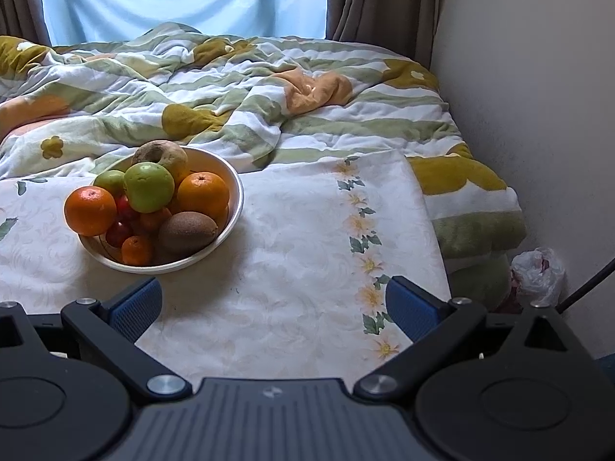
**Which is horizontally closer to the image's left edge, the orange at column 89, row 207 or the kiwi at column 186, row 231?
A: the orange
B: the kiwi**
A

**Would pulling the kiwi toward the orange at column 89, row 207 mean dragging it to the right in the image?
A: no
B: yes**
A

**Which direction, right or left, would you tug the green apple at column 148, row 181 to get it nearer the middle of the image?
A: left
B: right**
B

